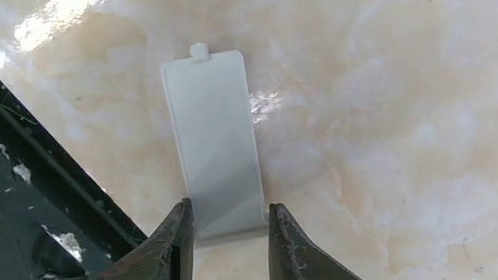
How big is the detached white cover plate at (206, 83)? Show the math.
Physical span: about 6.4 cm
Edge pixels: (199, 43), (229, 235)
Span in pixels = sqrt((229 - 199)^2 + (235 - 43)^2) = 194 px
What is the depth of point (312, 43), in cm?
14.0
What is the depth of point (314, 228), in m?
0.17
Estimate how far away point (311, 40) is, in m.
0.14
